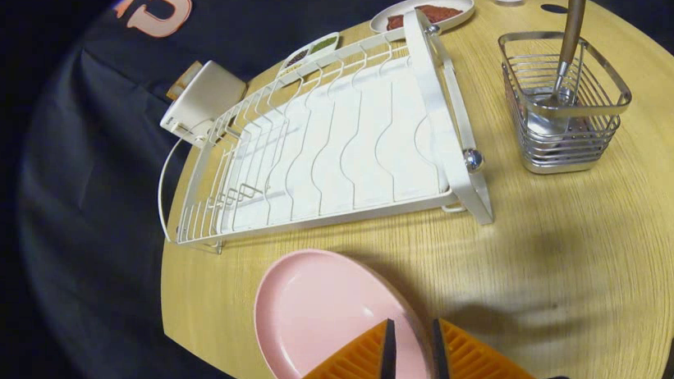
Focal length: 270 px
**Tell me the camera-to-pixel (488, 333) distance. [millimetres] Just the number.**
144

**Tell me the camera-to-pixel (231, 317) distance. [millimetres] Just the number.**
315

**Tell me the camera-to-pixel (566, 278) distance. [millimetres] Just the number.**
126

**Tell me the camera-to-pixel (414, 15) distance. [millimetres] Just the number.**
157

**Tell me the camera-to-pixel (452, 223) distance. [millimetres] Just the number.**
200

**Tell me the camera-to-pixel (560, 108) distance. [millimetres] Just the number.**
92

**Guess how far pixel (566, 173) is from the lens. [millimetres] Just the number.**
155

